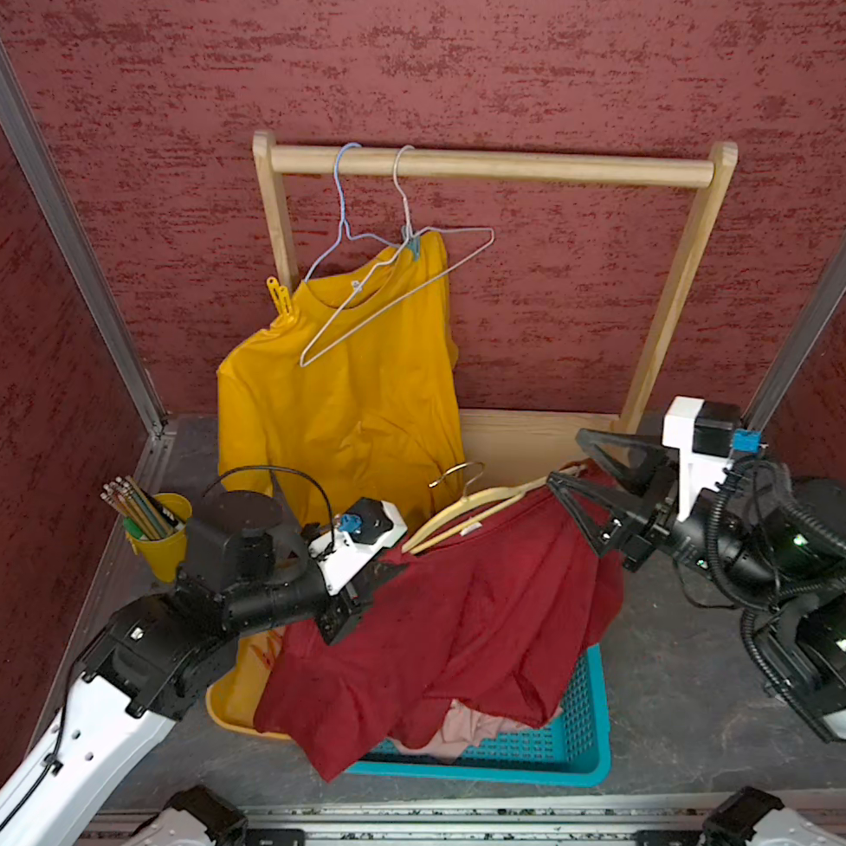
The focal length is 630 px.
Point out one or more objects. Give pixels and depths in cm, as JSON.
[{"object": "white wire hanger", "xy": [435, 276], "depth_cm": 91.7}, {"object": "pencils bundle", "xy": [128, 497], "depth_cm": 89.5}]
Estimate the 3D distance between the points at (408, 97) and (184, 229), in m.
0.396
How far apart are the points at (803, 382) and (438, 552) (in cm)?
85.3
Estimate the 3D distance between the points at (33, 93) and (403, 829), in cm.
106.1
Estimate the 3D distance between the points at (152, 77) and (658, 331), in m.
0.741
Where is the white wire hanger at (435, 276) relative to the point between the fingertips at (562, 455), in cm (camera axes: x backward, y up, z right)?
-37.0, 27.5, -10.6
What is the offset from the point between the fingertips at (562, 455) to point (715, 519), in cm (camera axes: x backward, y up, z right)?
5.1, -5.3, 11.0
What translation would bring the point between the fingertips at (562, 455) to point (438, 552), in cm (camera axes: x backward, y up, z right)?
-10.2, -9.7, -10.6
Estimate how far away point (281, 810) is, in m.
0.813
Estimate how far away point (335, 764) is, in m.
0.723
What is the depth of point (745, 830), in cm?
64.7
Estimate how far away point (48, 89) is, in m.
0.818
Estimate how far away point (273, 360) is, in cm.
76.7
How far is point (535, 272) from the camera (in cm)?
100.8
